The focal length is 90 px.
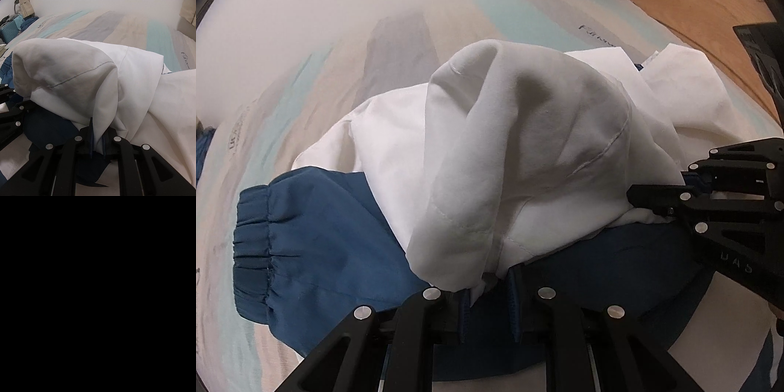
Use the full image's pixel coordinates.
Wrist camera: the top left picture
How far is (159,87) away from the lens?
12.0 centimetres

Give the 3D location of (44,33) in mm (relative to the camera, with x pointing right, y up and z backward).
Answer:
(-291, 352, -355)

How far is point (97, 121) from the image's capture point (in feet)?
0.27

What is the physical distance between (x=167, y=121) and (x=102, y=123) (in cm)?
9.3

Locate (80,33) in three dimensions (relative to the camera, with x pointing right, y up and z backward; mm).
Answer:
(-67, 250, -294)

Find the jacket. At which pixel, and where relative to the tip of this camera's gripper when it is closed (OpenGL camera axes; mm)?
(80, 78), offset (-17, 55, 45)

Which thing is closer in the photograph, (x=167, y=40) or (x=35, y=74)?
(x=35, y=74)

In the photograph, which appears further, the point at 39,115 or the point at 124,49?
the point at 124,49

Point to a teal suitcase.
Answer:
(10, 33)

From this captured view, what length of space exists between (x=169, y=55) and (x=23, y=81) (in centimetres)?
37.5

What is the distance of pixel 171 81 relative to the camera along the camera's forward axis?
0.12 metres

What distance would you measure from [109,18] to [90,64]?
0.49 m

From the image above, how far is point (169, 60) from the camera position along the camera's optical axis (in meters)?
0.21

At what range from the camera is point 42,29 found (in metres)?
0.41

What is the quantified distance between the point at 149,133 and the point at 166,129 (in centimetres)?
2.9

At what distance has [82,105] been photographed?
0.331 ft

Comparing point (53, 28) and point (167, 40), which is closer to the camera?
point (167, 40)

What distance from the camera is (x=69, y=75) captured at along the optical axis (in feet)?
0.27

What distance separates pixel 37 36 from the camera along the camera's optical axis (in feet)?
1.13
